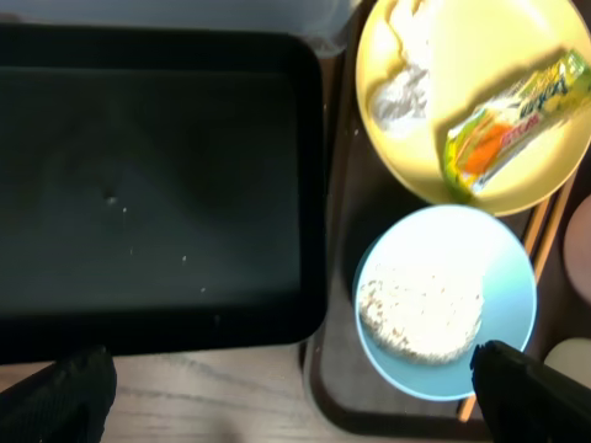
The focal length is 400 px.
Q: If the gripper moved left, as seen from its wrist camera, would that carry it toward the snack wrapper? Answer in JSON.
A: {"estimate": "no"}
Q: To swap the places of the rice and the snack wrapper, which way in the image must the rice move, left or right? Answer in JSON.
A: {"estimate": "right"}
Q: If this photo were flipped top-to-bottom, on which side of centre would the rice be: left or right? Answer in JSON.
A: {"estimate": "right"}
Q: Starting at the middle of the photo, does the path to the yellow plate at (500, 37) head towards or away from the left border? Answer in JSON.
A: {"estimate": "away from"}
